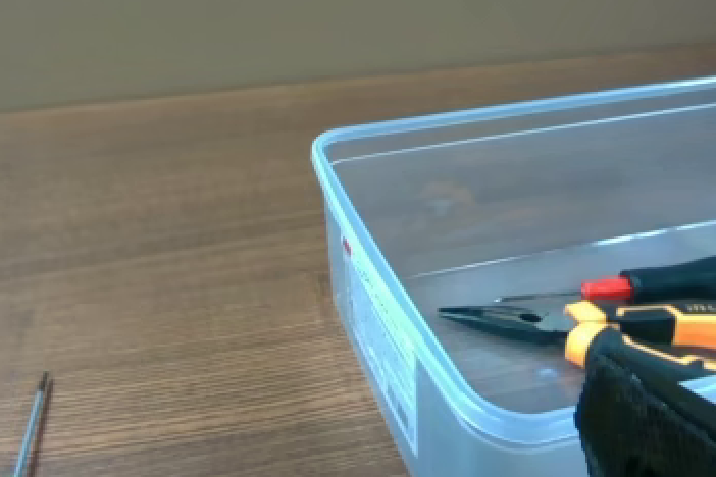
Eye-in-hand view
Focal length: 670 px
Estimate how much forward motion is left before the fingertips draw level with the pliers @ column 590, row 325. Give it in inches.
That'd be 7 inches.
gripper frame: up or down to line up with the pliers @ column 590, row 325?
You'd move down.
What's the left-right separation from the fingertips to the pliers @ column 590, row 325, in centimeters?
Looks like 15 centimeters to the right.
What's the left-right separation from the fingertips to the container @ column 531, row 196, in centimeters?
Something like 15 centimeters to the right.
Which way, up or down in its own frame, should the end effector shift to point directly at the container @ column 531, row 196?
Shift down.
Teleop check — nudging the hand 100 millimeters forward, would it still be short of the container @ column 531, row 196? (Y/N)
Y
